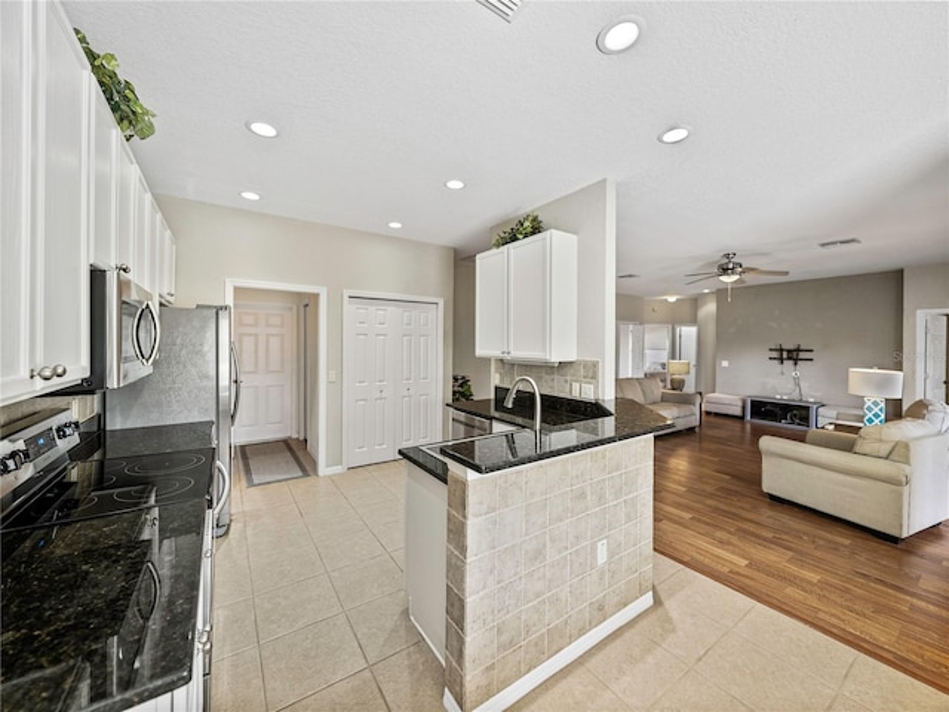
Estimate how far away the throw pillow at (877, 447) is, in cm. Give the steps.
Endpoints: (854, 446), (892, 450)
Real size ≈ 30.4 cm
Size in the image = √((892 - 854)² + (450 - 446)²) = 38 px
Focal length ≈ 400 px
Distance from the camera = focal length × real size / size in the image = 400 × 30.4 / 38 = 320.0 cm
